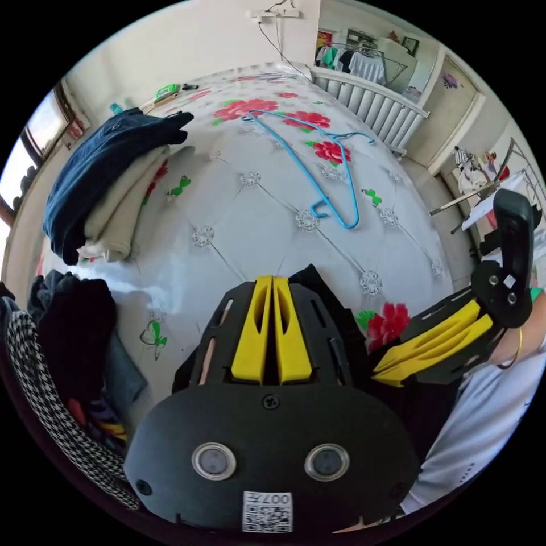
| greater camera distance (point column 198, row 276, point column 260, row 146) | Point column 260, row 146. |
| point column 171, row 216 distance from viewpoint | 17.2 cm. |
| point column 185, row 226 depth value | 16.7 cm. |
| point column 133, row 319 camera depth | 13.9 cm. |
| viewer distance to point column 149, row 241 | 16.4 cm. |
| depth reading for point column 355, row 197 | 17.8 cm. |
